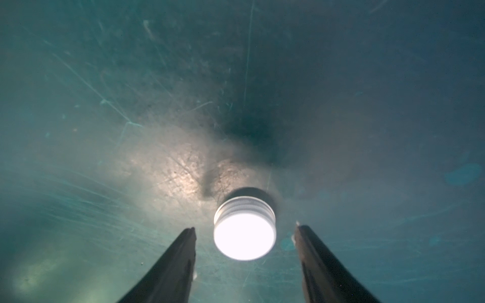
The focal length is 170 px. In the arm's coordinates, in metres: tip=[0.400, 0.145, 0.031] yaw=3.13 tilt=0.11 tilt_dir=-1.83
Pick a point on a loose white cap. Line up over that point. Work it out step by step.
Loose white cap: at (244, 235)
Going straight down, the gripper lands at: (251, 228)
Offset right in the picture ≈ -0.003 m
Offset up in the picture ≈ -0.005 m
Picture right, in the arm's axes = (cos(yaw), sin(yaw)) = (cos(3.13), sin(3.13)) = (-1.000, 0.012)
Picture up, in the arm's axes = (-sin(yaw), cos(yaw)) = (-0.012, -1.000)
Move = offset right × picture right + offset up × picture up = -0.003 × (-1.000, 0.012) + (-0.005) × (-0.012, -1.000) = (0.003, 0.005) m
Target = tip + move = (0.400, 0.145) + (0.003, 0.005) = (0.403, 0.150) m
Distance to move = √(0.003² + 0.005²) = 0.006 m
Already lined up (within 0.02 m)? 0.006 < 0.02, so yes
